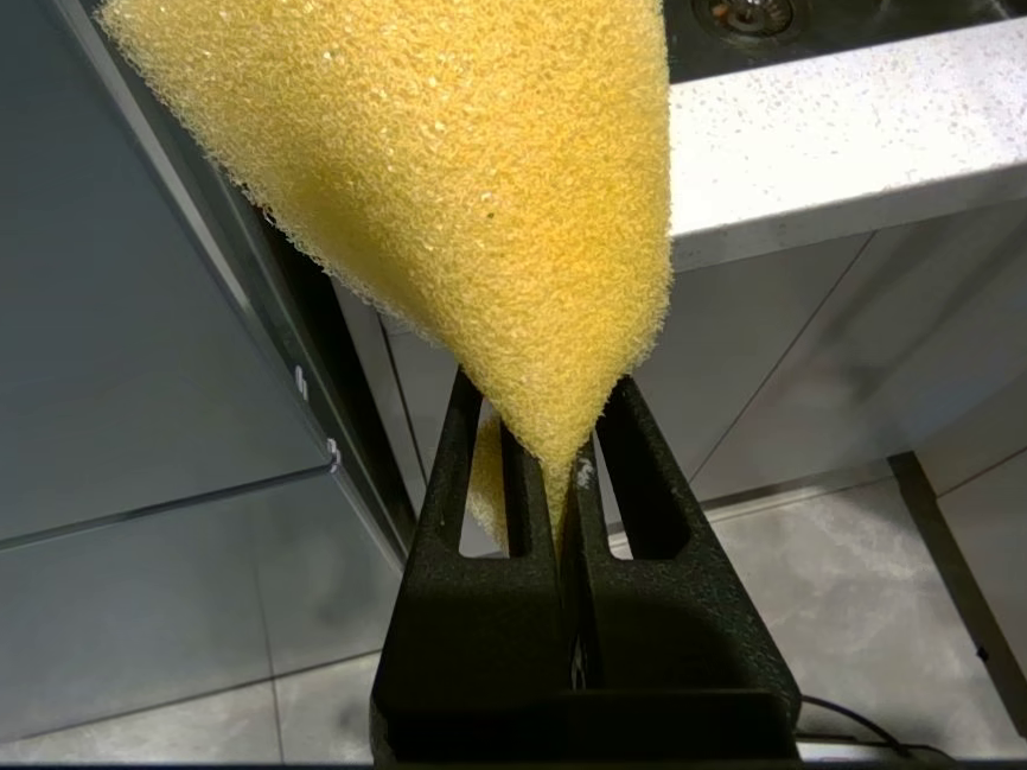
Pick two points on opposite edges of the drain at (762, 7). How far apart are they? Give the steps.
True size ≈ 11.4 cm
Edges: (694, 7), (808, 7)
Size in pixels = 808 - 694 = 114 px
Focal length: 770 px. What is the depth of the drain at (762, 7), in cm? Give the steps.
Depth = focal length × true size / size in pixels = 770 × 11.4 / 114 = 77.0 cm
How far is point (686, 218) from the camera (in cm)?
39.5
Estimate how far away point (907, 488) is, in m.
1.129
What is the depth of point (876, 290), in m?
0.530
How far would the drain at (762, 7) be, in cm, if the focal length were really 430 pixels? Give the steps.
Depth = focal length × true size / size in pixels = 430 × 11.4 / 114 = 43.0 cm
